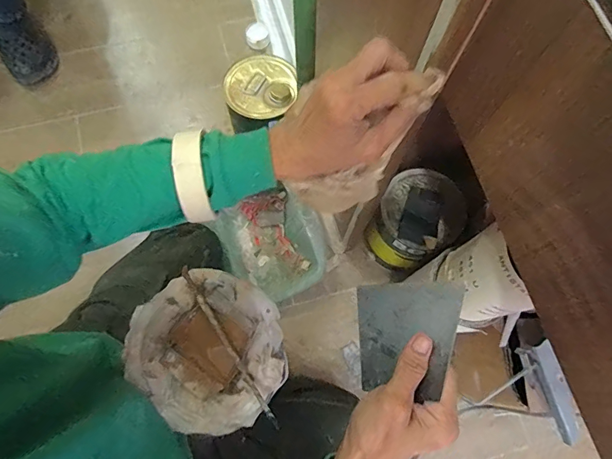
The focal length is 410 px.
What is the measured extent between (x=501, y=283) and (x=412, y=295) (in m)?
0.161

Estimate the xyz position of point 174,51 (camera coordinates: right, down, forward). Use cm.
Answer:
(-36.2, -49.1, 113.6)

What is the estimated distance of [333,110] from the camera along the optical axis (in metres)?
0.315

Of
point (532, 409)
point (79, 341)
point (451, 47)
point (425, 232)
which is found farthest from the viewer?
point (425, 232)

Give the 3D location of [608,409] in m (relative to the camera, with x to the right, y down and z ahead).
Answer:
(0.212, 0.126, 0.290)

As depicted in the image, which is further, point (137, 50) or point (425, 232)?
point (137, 50)

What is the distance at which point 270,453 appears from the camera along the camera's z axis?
60.7cm

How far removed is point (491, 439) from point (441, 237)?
44.8 cm

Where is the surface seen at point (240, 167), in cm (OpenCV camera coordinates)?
(-5.8, -5.5, 36.7)

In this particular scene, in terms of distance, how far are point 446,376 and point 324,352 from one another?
22.50 inches

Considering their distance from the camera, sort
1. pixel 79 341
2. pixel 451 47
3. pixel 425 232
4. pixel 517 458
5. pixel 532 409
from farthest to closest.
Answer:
pixel 517 458, pixel 425 232, pixel 532 409, pixel 79 341, pixel 451 47

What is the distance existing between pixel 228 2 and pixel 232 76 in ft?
1.502

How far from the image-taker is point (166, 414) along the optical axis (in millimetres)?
451

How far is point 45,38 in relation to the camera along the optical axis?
3.429ft

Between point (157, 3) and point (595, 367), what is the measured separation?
1.343 meters

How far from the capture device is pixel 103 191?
35.3cm

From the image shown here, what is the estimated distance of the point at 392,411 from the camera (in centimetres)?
31.6

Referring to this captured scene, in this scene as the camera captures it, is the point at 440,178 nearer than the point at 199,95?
Yes

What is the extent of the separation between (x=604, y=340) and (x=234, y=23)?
1149 millimetres

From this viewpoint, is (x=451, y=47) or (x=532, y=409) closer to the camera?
(x=451, y=47)

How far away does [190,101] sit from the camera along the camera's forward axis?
1.089 m

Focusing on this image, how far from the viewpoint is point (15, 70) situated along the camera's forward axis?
3.445 ft

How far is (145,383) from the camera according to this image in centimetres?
46.1
